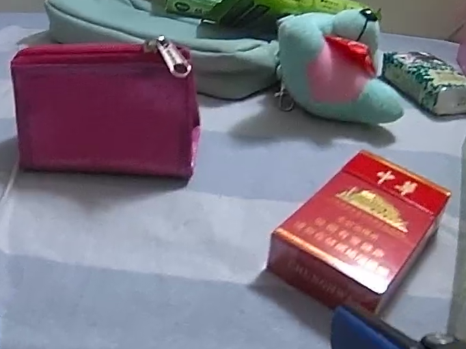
### After spinning the image a half circle, would the small green packet at pixel (432, 80) lie left or right of centre?
[1] left
[2] right
[1]

### If x increases rightward in the image, is the image x of the small green packet at pixel (432, 80) minus the image x of the red cigarette pack at pixel (359, 230) positive or negative?
[1] positive
[2] negative
[1]

### A cursor meant for the magenta zip pouch at pixel (102, 108) was placed on the red cigarette pack at pixel (359, 230) by mistake. Which direction, as seen in this photo, corrects it: right or left?
[1] left
[2] right
[1]

### If the image is read out row by row starting from the top, is the small green packet at pixel (432, 80) reached after the red cigarette pack at pixel (359, 230)?
[1] no
[2] yes
[1]

### If a lamp at the camera lit two equally pale objects, which would get more light, the red cigarette pack at pixel (359, 230) or the small green packet at pixel (432, 80)?
[1] the red cigarette pack
[2] the small green packet
[1]

